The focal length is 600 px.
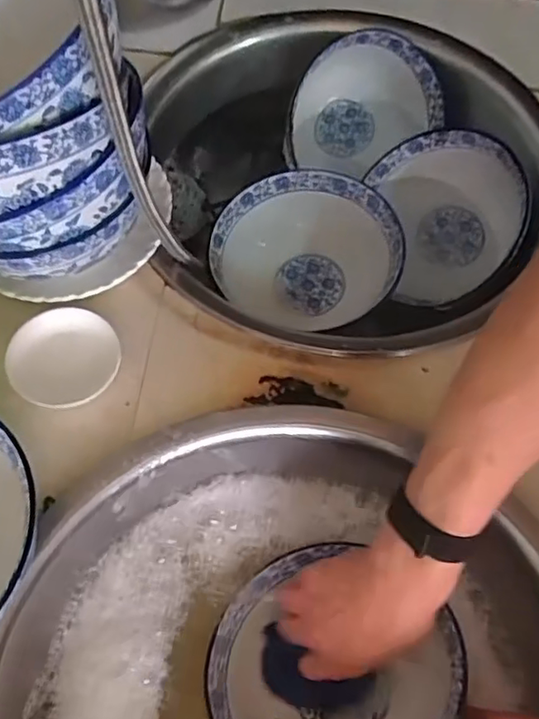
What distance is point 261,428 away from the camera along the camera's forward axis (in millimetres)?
503

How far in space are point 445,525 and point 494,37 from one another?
0.771 meters

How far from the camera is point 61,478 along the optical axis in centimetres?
48.5

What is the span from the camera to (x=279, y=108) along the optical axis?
85.0 cm

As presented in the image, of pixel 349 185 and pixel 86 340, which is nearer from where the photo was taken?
pixel 86 340

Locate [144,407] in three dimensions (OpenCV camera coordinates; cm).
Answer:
(-10.8, 4.3, 50.4)

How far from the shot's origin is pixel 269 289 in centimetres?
70.6

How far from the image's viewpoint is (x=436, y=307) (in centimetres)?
65.9

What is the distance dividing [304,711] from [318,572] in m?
0.136

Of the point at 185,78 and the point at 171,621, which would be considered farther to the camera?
the point at 185,78

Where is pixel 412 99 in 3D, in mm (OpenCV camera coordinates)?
(178, -323, 808)

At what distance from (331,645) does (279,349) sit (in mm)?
249

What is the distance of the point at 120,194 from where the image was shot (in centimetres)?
46.9

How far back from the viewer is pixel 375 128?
2.751 ft

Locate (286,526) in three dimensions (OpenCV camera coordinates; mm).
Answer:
(14, 153, 531)

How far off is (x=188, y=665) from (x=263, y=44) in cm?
72.6

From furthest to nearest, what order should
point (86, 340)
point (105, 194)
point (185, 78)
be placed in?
point (185, 78), point (86, 340), point (105, 194)

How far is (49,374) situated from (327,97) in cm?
52.0

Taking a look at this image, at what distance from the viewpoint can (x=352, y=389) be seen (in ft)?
1.744

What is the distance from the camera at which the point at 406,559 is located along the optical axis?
0.402 m

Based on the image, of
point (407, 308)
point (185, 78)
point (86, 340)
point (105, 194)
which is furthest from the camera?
point (185, 78)

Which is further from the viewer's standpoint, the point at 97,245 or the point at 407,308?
the point at 407,308

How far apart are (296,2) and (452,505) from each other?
79.7 cm
